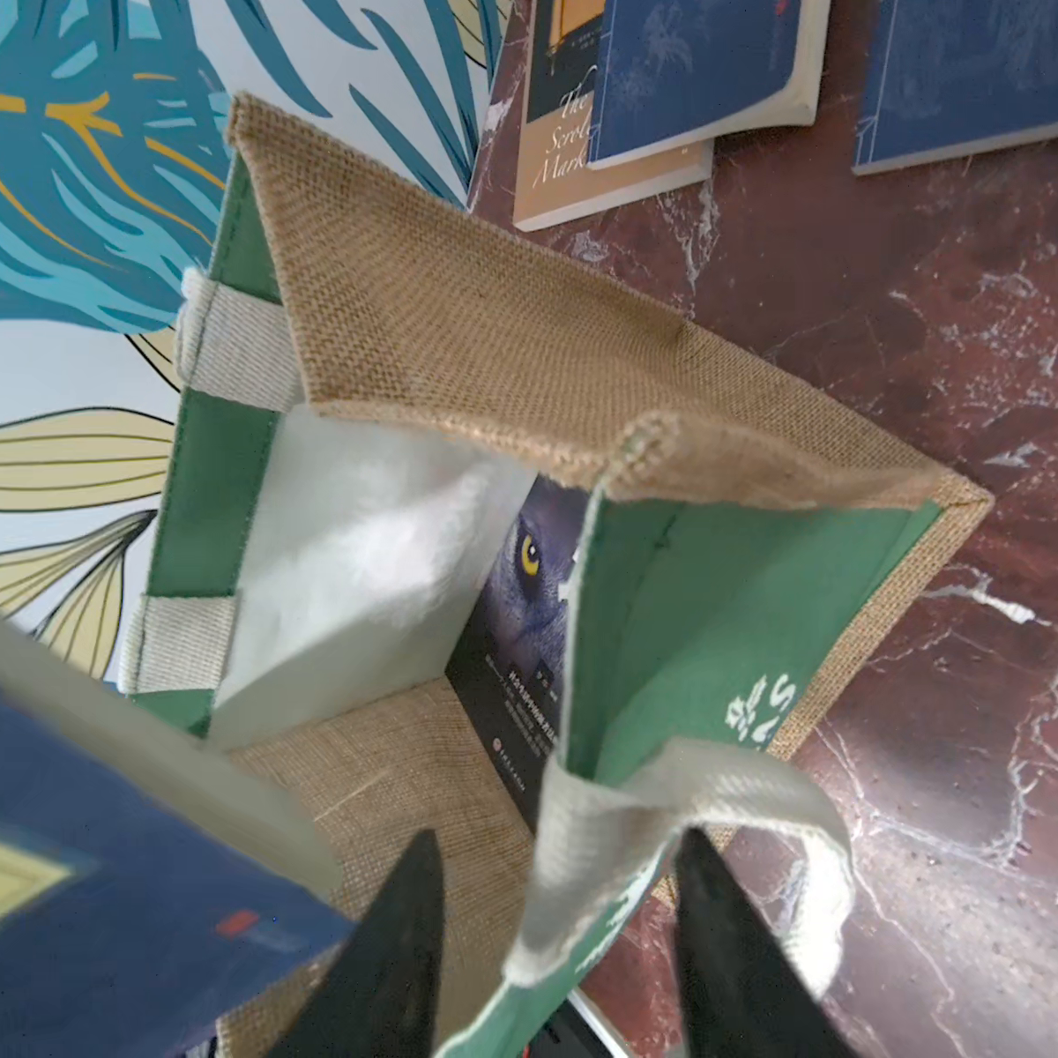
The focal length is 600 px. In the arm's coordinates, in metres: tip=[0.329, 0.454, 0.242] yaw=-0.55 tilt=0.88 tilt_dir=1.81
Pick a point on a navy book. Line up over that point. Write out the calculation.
Navy book: at (706, 68)
Going straight down, the gripper lands at: (557, 859)
Offset right in the picture ≈ -0.061 m, after correcting for the viewing angle (in raw pixels, the point is right of the landing spot)
Offset up in the picture ≈ 0.290 m
Picture right, in the arm's axes = (cos(yaw), sin(yaw)) = (cos(-0.55), sin(-0.55)) = (0.853, -0.523)
Picture up, in the arm's axes = (-sin(yaw), cos(yaw)) = (0.523, 0.853)
Move = offset right × picture right + offset up × picture up = -0.061 × (0.853, -0.523) + 0.290 × (0.523, 0.853) = (0.100, 0.279) m
New position = tip + move = (0.329, 0.454) + (0.100, 0.279) = (0.429, 0.733) m
Distance to move = √(0.100² + 0.279²) = 0.296 m
Lined up already (within 0.02 m)? 0.296 ≥ 0.02, so no
